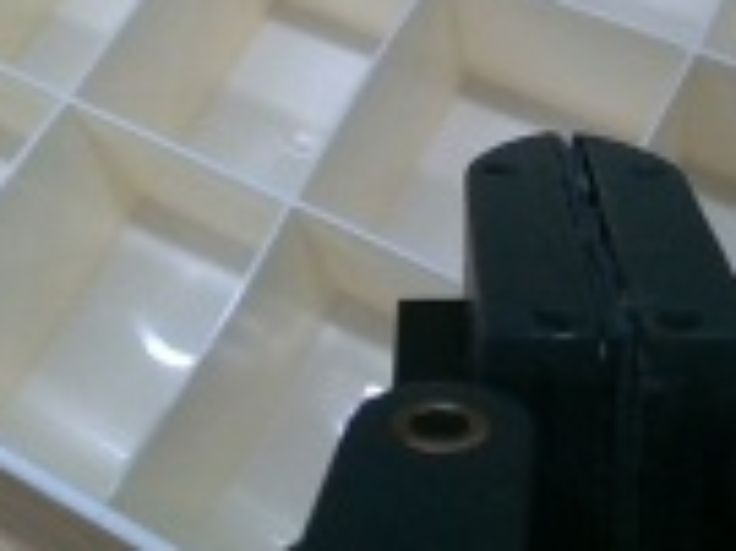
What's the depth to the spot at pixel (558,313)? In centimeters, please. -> 8.3 cm.
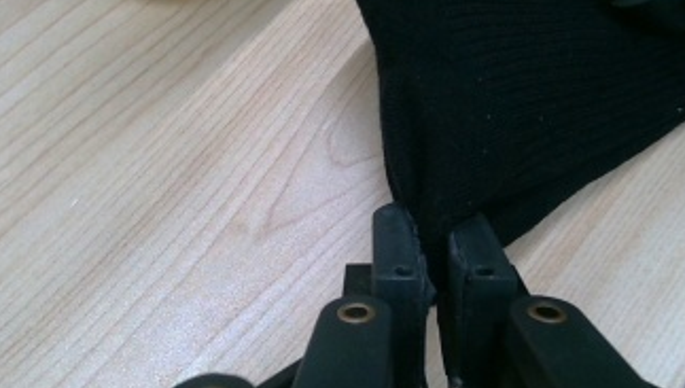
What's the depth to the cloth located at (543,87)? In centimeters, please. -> 12.7 cm.
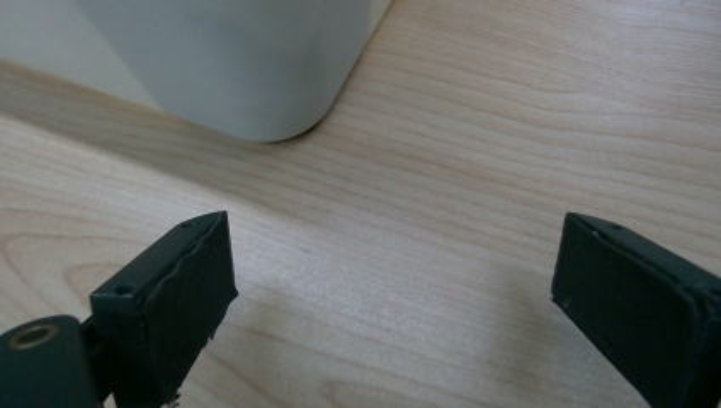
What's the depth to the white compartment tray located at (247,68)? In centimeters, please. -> 9.8 cm.
